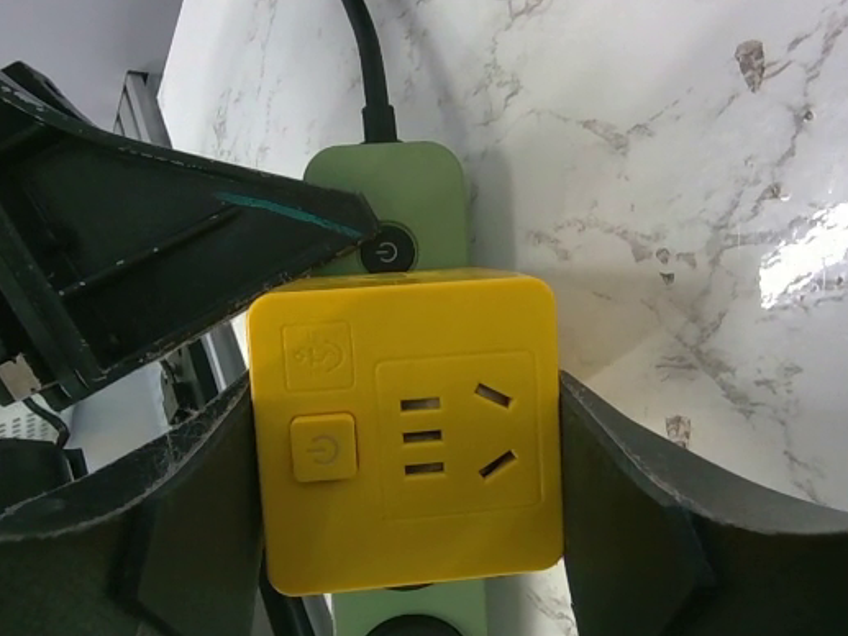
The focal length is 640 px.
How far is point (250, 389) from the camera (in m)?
0.125
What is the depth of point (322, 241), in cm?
17.3
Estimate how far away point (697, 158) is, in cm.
14.5
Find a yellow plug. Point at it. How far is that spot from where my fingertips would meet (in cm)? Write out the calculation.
Where the fingertips would meet: at (415, 383), depth ≈ 14.9 cm
Yellow plug: at (405, 386), depth ≈ 11.9 cm
Ahead = object depth − fingertip depth = 11.9 − 14.9 = -3.0 cm
Right of the fingertips ≈ -0.1 cm
Down from the fingertips ≈ -0.3 cm
Total distance = √(ahead² + right² + down²) = √((-3.0)² + (-0.1)² + (-0.3)²) = 3.0 cm
